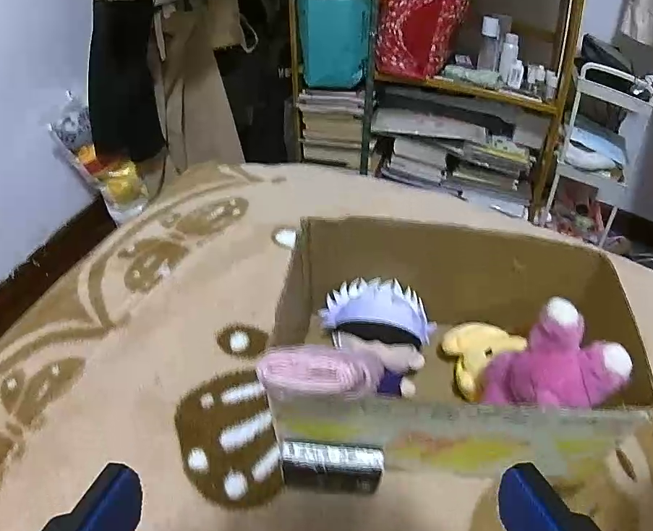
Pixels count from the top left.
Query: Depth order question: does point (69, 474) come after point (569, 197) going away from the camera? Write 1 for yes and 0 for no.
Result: 0
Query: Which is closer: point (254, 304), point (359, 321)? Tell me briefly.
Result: The closer one is point (359, 321).
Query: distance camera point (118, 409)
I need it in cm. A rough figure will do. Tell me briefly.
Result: 32 cm from the camera.
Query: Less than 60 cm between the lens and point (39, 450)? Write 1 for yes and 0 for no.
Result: 1
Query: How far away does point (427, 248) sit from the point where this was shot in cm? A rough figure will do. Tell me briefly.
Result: Maybe 33 cm.
